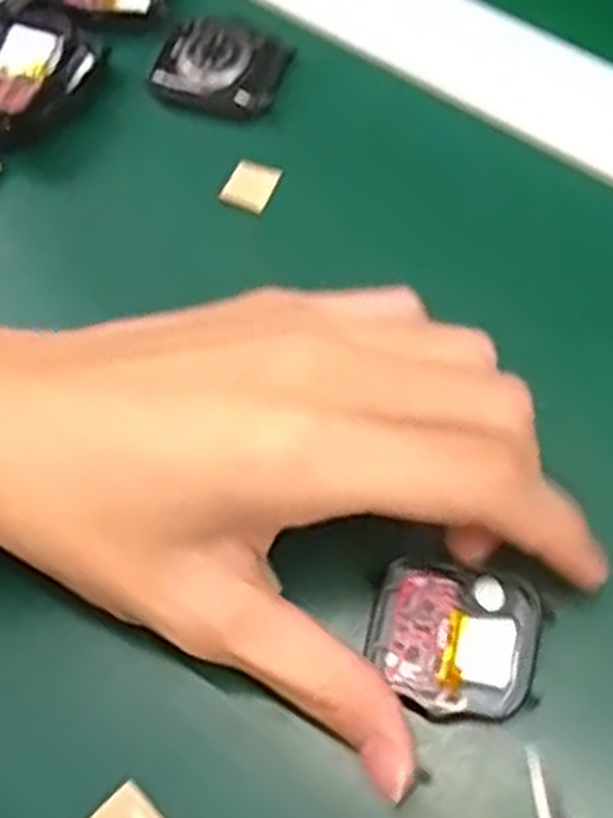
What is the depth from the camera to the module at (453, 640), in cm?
26.1
